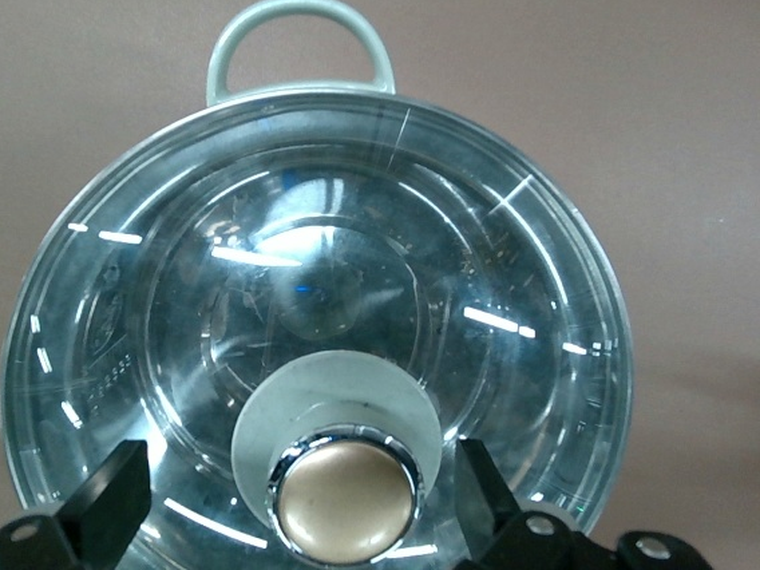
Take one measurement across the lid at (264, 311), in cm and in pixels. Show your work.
Physical span ≈ 21.6 cm
Edge pixels: (16, 313), (624, 309)
Span in pixels = √((624 − 16)² + (313 − 309)²) = 608 px
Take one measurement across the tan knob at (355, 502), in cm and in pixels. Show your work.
Physical span ≈ 3.6 cm
Edge pixels: (277, 502), (414, 502)
Span in pixels = 414 − 277 = 137 px
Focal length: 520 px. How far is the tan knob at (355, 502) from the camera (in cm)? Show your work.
Distance = focal length × physical span ÷ span in pixels = 520 × 3.6 ÷ 137 = 13.7 cm
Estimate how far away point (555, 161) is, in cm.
32.8
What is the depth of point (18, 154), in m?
0.304
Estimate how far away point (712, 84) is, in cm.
32.8
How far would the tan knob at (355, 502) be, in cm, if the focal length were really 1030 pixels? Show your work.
Distance = focal length × physical span ÷ span in pixels = 1030 × 3.6 ÷ 137 = 27.1 cm
